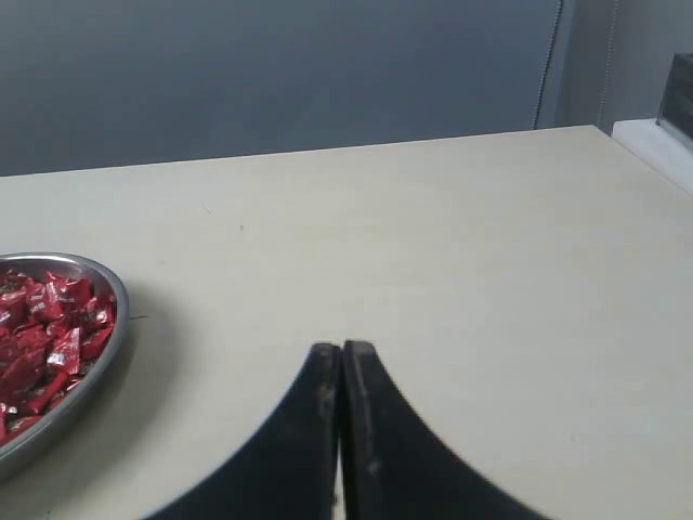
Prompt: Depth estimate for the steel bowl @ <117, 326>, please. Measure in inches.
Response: 14.1 inches

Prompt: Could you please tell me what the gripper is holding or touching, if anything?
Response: Nothing, it appears empty.

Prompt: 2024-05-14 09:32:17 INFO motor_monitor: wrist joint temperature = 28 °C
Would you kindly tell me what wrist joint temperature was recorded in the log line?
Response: The recorded wrist joint temperature was 28 °C.

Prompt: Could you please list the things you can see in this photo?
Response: There is a round metal bowl filled with red wrapped items on a pale tabletop, dark gripper fingers, a grey partition behind, and part of a dark and white object at the right edge.

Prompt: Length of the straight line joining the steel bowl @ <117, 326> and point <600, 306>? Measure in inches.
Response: 13.7 inches

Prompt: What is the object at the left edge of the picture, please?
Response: A round metal bowl.

